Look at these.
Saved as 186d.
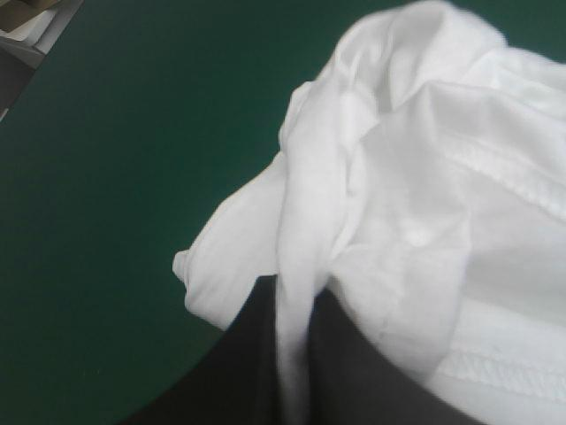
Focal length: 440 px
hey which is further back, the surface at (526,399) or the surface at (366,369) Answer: The surface at (526,399)
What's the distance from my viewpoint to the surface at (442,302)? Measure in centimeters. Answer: 11.5 centimeters
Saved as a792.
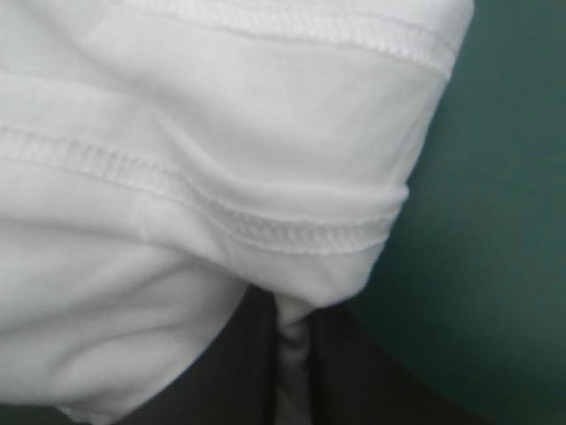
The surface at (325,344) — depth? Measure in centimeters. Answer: 8.3 centimeters
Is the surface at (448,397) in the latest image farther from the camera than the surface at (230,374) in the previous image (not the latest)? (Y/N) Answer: Y
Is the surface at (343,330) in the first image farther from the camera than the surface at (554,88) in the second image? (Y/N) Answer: N
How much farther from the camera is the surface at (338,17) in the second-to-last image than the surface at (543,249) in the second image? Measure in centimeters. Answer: 17.8 centimeters
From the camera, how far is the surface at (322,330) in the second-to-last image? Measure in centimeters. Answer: 8.8 centimeters
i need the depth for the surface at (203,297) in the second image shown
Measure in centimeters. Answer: 10.7 centimeters
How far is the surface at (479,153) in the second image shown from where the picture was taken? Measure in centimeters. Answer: 12.4 centimeters
